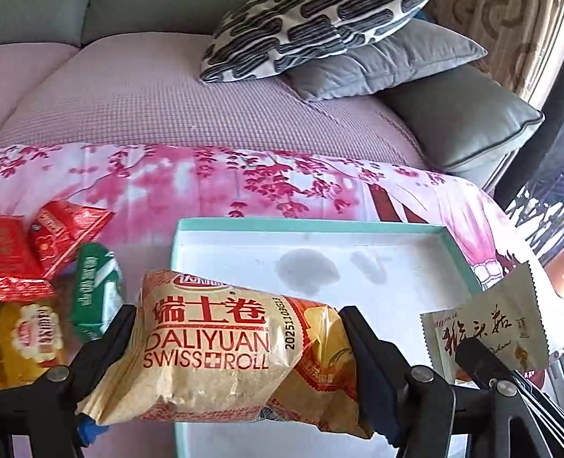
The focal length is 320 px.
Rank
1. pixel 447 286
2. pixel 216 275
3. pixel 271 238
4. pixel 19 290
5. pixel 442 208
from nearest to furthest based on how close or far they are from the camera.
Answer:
pixel 19 290 < pixel 216 275 < pixel 271 238 < pixel 447 286 < pixel 442 208

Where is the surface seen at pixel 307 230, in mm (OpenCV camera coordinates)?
(23, 1, 286)

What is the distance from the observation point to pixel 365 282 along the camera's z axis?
28.7 cm

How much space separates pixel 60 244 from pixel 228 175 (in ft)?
0.63

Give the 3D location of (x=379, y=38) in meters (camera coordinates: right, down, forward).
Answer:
(0.178, -0.320, 0.458)

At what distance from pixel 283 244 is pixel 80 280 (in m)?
0.17

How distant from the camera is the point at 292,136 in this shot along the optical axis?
43.2 centimetres

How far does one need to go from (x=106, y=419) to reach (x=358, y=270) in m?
0.26

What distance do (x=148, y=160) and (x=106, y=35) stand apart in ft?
2.17

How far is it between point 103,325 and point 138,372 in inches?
4.67

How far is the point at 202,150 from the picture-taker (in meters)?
0.36

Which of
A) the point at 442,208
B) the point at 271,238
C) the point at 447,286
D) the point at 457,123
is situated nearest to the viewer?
the point at 271,238

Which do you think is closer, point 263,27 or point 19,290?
point 19,290

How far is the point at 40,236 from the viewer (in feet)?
0.60

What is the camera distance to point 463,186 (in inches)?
18.98

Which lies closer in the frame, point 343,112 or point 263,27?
point 263,27

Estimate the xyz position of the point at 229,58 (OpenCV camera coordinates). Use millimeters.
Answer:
(-77, -275, 458)

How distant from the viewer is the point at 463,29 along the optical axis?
747 millimetres

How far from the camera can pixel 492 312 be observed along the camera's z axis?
0.520ft

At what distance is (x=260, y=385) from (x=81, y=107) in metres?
0.45

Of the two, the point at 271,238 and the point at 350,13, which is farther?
the point at 350,13

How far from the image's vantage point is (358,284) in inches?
11.13

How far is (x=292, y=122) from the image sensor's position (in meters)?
0.45
